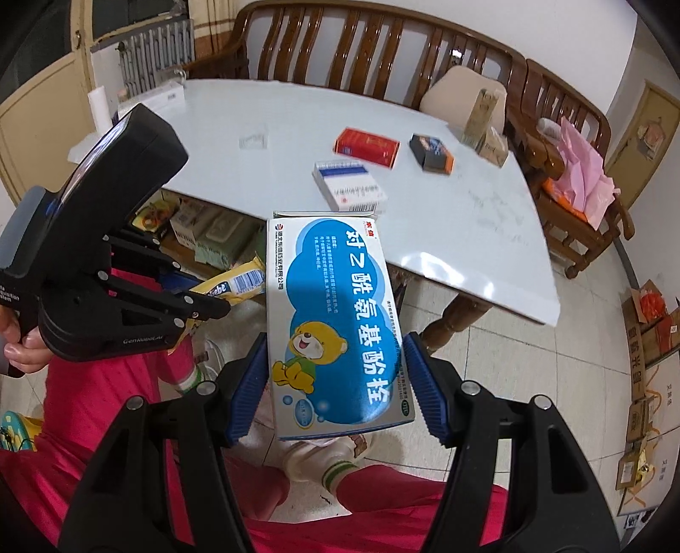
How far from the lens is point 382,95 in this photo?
1.127 m

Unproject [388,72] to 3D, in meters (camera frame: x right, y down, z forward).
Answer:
(0.250, -1.029, 1.039)

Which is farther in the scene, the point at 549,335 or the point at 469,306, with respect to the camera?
the point at 549,335

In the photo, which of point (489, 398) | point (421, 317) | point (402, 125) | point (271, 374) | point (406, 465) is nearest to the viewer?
point (489, 398)

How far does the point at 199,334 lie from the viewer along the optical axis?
2.202 ft

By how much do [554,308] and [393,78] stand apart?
4.543 feet

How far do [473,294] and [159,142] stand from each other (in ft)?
0.934

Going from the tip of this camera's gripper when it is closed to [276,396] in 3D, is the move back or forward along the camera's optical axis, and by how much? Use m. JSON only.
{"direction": "back", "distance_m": 0.037}

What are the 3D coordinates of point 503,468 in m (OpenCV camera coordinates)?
(0.515, 0.613, 0.526)

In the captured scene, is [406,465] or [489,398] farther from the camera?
[406,465]

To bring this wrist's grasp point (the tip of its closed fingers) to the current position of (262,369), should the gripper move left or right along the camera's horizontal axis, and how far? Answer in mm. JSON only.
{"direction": "left", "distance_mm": 32}

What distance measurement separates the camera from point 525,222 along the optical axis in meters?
0.328

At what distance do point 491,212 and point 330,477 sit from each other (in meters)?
0.525

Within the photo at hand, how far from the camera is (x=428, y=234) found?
0.917 feet

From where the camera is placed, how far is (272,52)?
1096 millimetres

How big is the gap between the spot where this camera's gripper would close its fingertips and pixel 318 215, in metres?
0.068

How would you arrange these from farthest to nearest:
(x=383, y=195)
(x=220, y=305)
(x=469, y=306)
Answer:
(x=469, y=306), (x=383, y=195), (x=220, y=305)

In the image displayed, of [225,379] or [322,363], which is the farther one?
[322,363]

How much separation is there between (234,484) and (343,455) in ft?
0.788

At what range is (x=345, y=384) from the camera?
0.097 meters

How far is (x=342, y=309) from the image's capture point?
0.368 ft

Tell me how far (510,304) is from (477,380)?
1.953ft

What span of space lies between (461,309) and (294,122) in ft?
1.391

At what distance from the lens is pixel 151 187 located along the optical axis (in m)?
0.074

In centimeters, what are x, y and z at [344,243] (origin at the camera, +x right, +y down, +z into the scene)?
(0.2, -1.5, 12.8)

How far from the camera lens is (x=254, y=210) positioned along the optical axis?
0.899 ft

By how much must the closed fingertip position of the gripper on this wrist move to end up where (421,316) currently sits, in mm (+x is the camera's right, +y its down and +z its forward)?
(260, 103, 676)
